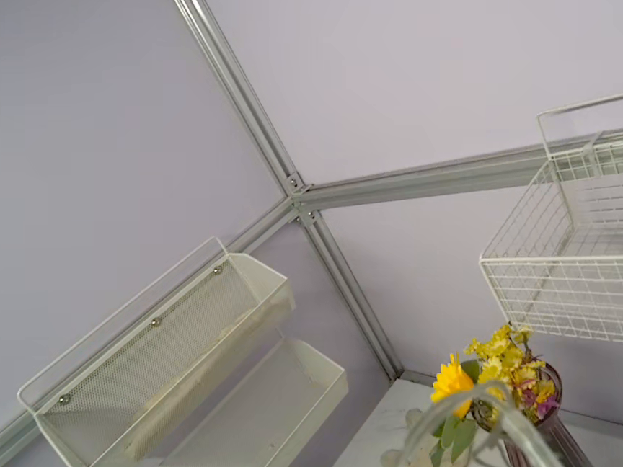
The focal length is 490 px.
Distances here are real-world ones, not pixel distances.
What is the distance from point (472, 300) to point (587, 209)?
265 millimetres

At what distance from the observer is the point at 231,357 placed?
652mm

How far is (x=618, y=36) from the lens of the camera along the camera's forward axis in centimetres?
38.6

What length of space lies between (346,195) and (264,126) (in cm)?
18.2

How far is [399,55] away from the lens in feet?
1.84

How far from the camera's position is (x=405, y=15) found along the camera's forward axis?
0.53 meters

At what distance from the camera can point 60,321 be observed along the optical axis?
2.223 ft

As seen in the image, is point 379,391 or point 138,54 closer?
point 138,54

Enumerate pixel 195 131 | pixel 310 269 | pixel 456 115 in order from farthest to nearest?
pixel 310 269
pixel 195 131
pixel 456 115

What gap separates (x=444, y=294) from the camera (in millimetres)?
756

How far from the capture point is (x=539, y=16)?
1.397 feet

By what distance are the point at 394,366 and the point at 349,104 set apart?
538mm

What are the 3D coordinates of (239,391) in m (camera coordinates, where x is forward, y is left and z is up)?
(0.780, 0.109, -0.235)

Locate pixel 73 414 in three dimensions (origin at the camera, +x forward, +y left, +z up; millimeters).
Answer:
(653, 301, -218)

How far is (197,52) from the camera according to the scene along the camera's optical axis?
78.9 cm

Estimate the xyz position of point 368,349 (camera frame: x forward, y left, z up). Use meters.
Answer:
(0.966, -0.120, -0.218)

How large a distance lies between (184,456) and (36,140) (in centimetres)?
45.0

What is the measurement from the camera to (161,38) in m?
0.76

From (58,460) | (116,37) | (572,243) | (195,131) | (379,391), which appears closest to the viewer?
(572,243)

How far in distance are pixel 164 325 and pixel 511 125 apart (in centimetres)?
53.0

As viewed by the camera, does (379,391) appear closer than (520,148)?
No

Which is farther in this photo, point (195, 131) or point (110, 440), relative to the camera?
point (195, 131)

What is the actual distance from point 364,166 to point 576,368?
0.40m
